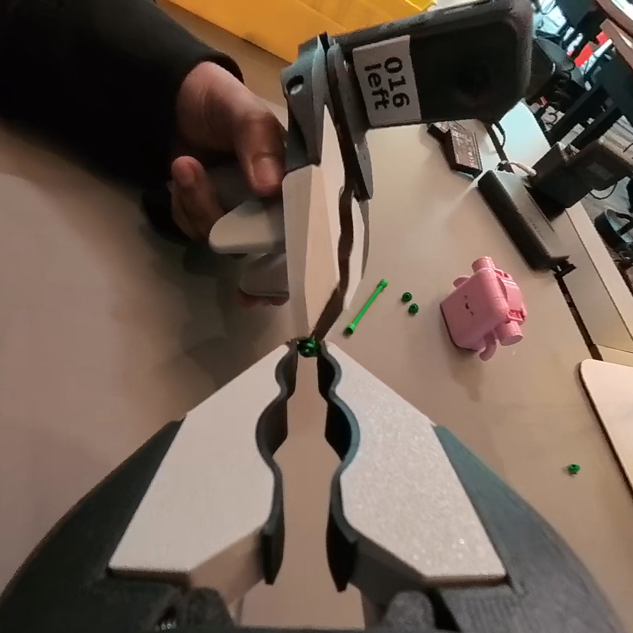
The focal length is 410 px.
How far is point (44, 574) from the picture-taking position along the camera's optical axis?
56mm

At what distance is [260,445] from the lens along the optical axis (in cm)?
8.4

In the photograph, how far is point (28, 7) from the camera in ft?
0.752

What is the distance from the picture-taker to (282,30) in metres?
0.436

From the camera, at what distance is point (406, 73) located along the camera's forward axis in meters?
0.226

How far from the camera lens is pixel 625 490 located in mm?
333

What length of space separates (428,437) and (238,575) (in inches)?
1.93

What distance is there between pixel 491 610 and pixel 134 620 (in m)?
0.051

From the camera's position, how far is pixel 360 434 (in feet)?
0.290

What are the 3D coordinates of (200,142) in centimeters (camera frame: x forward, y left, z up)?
(23.5, 6.2, 8.7)

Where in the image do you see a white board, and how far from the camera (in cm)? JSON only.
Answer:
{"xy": [612, 421], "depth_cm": 37.4}

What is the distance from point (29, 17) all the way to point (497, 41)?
227 millimetres

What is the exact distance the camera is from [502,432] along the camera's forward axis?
0.303 metres

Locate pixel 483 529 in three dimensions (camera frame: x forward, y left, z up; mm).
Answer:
(65, -29, -38)
